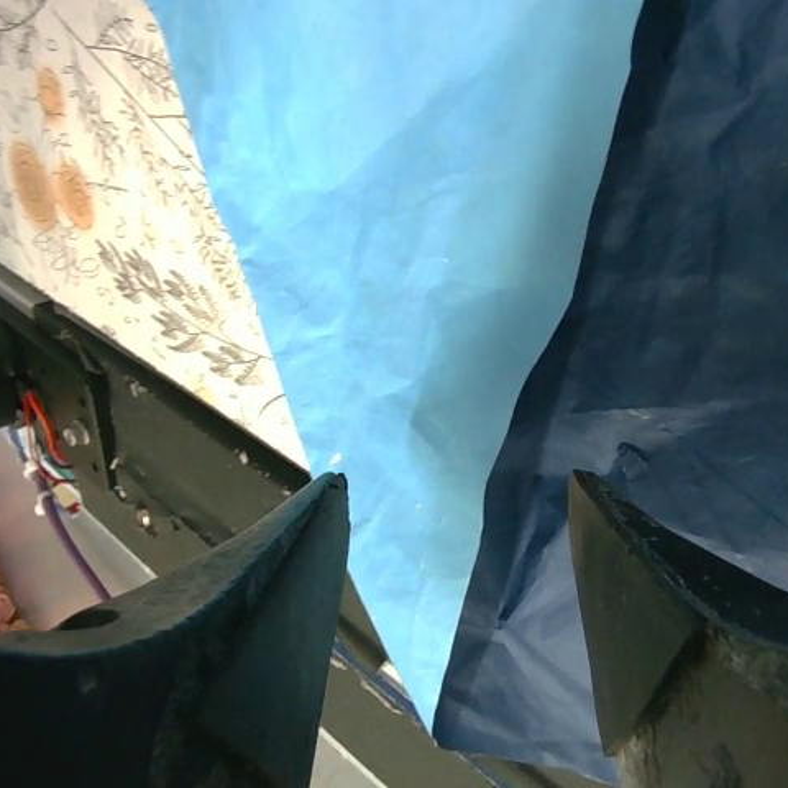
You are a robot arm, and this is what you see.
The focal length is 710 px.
How close are the fingertips to the crinkled blue paper at pixel (404,119), distance-wise? Answer: roughly 0.079 m
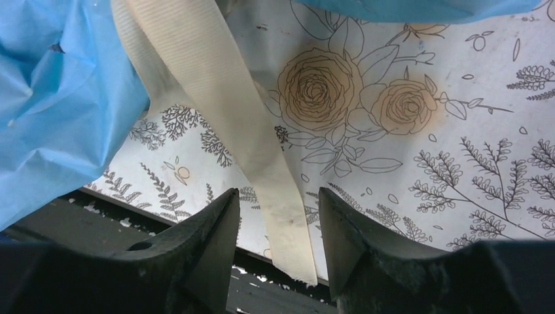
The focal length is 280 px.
How close are the fingertips to the blue paper at pixel (74,98), distance-wise? Answer: roughly 0.099 m
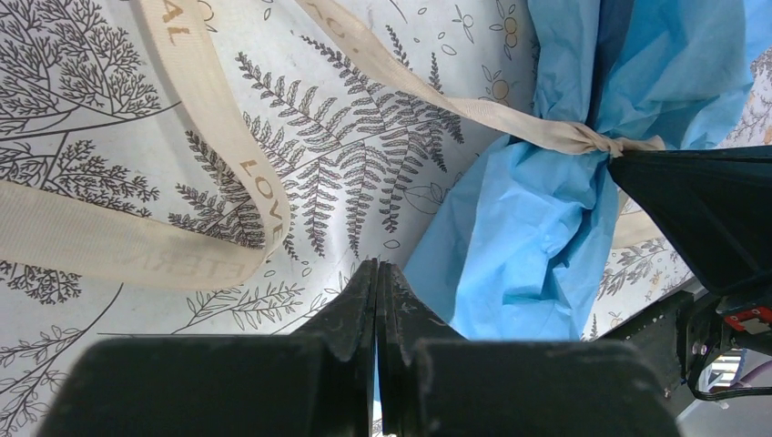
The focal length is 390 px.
How close are the fingertips to the blue paper at pixel (505,268), distance-wise? Answer: roughly 0.061 m
